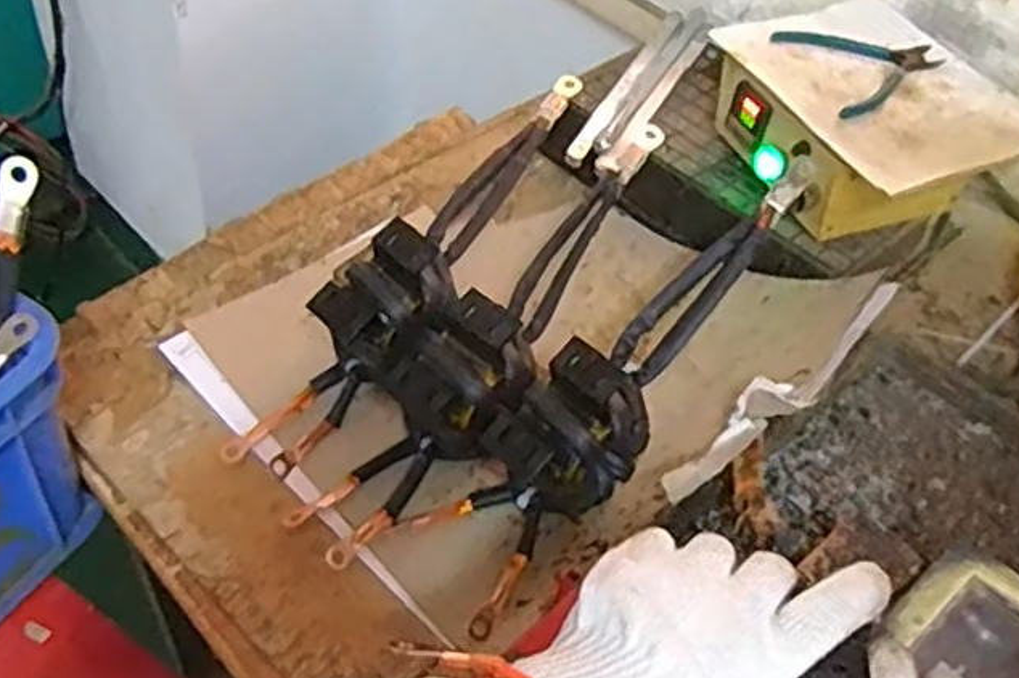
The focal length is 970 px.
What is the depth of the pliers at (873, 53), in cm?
88.0
